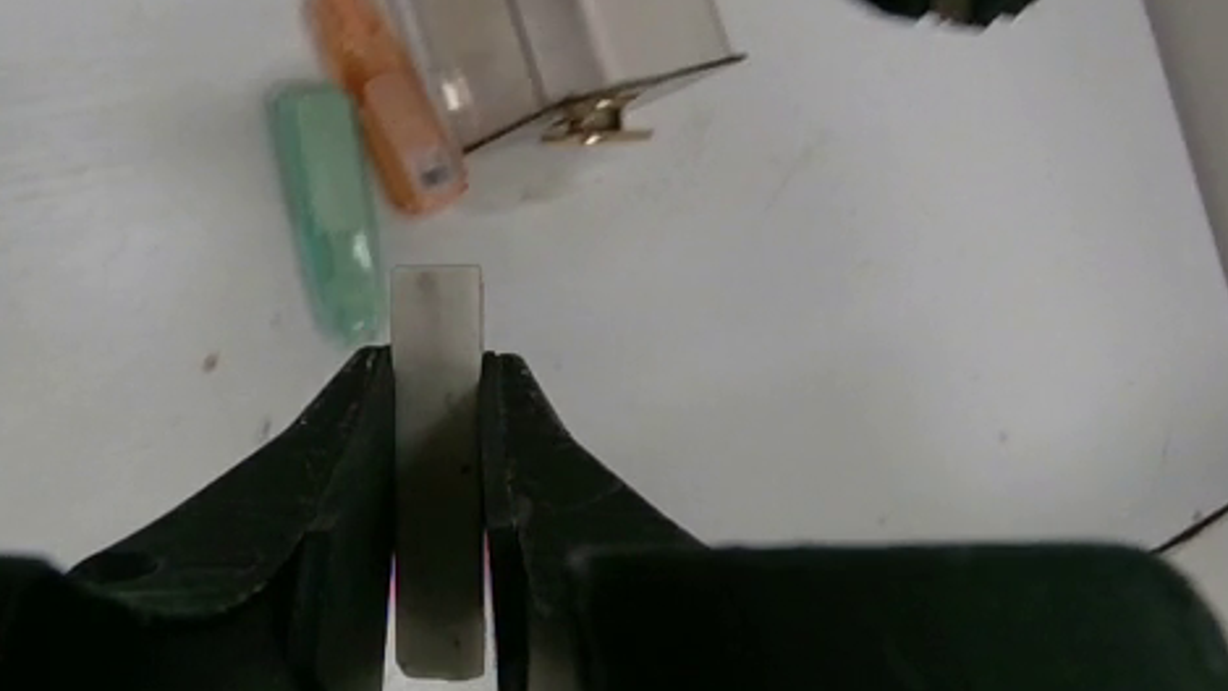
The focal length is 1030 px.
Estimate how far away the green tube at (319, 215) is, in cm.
33.5
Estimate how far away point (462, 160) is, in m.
0.36
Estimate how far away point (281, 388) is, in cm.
32.4
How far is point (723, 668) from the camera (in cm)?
3.1
